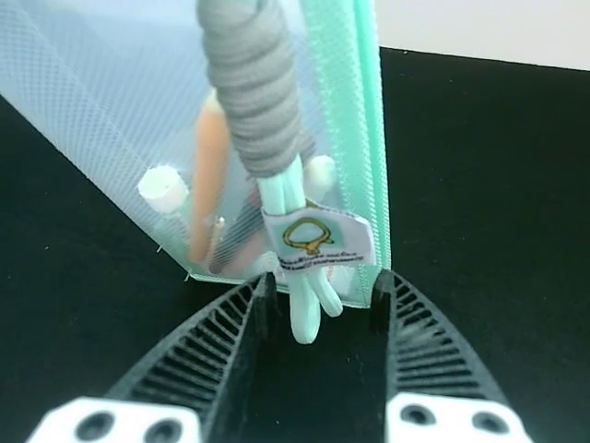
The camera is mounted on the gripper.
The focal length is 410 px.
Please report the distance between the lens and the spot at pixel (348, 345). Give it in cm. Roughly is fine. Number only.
22

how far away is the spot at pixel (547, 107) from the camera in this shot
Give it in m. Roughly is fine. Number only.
0.32

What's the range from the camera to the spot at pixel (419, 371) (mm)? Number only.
88

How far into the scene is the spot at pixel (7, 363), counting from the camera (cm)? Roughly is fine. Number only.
24

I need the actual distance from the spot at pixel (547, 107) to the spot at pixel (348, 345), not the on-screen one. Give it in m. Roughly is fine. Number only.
0.24

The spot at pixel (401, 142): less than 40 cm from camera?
Yes

